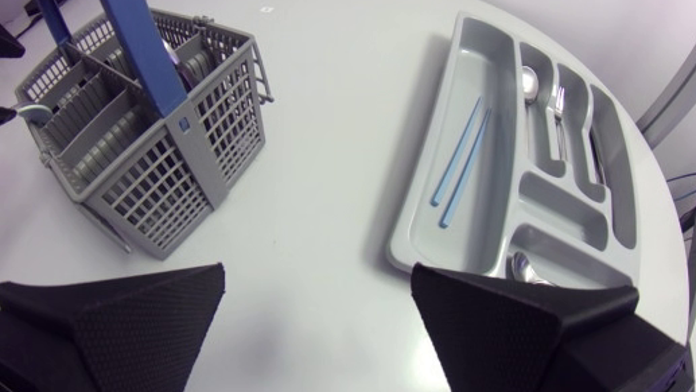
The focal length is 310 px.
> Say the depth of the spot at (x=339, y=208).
Its depth is about 25.6 cm.
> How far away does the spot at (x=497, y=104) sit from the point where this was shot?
33.6 cm.
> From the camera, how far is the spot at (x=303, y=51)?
The spot at (x=303, y=51) sits about 35.3 cm away.
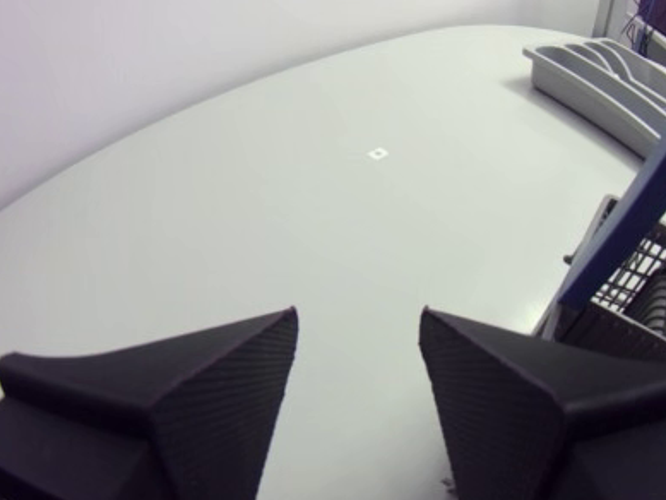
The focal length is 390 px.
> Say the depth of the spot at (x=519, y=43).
Its depth is about 60.9 cm.
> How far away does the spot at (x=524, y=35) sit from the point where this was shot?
64.2 cm.
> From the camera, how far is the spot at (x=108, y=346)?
The spot at (x=108, y=346) sits about 26.4 cm away.
